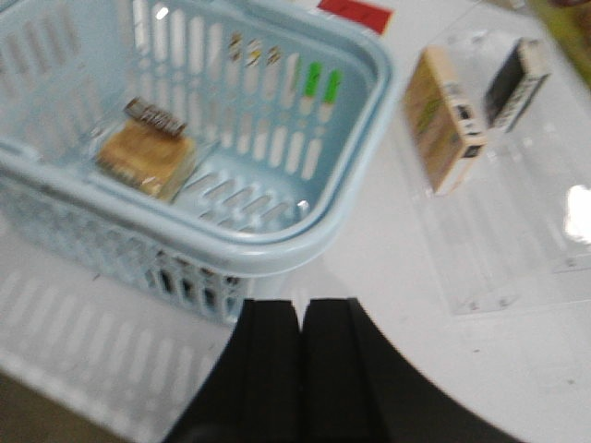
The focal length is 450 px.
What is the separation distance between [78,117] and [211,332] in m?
0.256

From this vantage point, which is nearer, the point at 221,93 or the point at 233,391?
the point at 233,391

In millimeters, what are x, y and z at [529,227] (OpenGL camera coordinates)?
(268, -19, -519)

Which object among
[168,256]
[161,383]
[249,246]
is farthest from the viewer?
[161,383]

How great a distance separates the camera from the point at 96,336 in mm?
388

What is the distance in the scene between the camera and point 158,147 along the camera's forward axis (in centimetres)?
44.5

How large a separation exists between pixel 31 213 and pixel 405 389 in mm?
363

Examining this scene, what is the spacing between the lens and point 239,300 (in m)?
0.338

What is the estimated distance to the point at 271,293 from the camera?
34.0 centimetres

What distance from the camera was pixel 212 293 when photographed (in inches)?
14.08

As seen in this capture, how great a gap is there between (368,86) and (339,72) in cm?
4.0

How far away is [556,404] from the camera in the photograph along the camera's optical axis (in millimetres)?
402

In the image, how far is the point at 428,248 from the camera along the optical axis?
485mm

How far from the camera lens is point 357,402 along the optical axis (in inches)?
3.06

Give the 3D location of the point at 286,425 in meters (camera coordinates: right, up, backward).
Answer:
(-0.001, -0.033, -0.071)

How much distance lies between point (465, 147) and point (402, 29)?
33.6 cm

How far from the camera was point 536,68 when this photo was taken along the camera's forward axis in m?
0.434

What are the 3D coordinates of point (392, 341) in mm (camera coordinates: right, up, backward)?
(92, -119, -418)

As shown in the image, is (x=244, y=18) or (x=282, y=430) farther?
(x=244, y=18)

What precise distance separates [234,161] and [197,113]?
0.064m

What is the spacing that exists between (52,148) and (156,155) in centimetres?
10.3

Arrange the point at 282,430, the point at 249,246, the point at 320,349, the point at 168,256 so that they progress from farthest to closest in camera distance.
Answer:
the point at 168,256 → the point at 249,246 → the point at 320,349 → the point at 282,430

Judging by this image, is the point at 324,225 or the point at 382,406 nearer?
the point at 382,406
